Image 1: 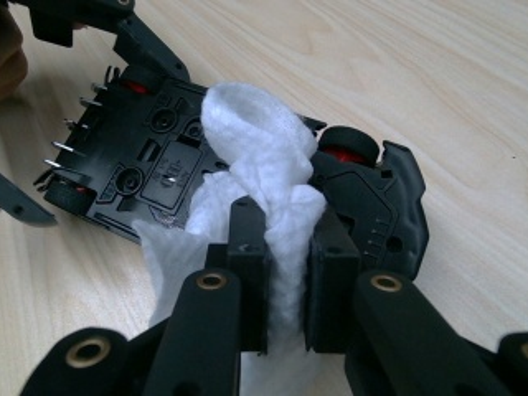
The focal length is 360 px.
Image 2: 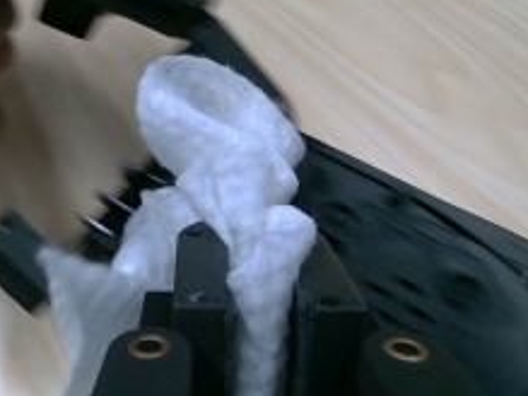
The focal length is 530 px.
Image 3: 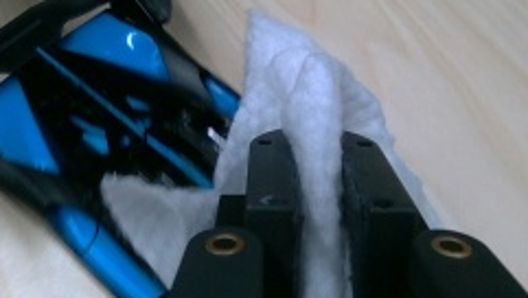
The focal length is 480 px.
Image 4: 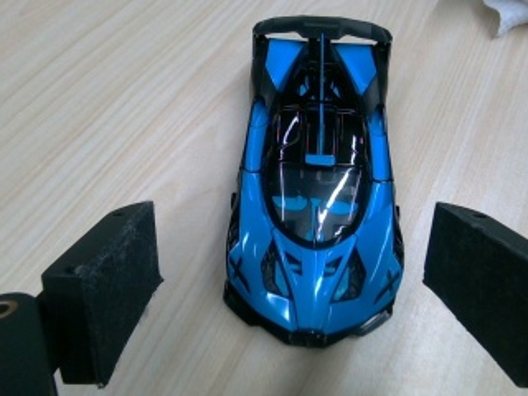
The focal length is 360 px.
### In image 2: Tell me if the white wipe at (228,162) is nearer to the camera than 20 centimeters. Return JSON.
{"estimate": true}

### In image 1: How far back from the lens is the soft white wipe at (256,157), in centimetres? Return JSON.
{"estimate_cm": 9}

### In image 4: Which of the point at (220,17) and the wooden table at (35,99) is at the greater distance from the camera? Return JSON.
{"estimate": "point at (220,17)"}

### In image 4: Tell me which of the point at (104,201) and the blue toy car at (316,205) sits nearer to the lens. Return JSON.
{"estimate": "blue toy car at (316,205)"}

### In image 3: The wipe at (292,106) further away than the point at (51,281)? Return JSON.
{"estimate": false}

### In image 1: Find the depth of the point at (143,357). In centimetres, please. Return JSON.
{"estimate_cm": 6}

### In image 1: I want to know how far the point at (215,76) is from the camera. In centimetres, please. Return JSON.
{"estimate_cm": 21}

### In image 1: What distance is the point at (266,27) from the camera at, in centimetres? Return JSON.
{"estimate_cm": 23}

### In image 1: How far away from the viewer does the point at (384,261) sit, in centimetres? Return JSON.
{"estimate_cm": 10}

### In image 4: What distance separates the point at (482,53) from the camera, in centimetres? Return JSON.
{"estimate_cm": 21}

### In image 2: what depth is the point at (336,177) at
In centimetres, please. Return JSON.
{"estimate_cm": 13}

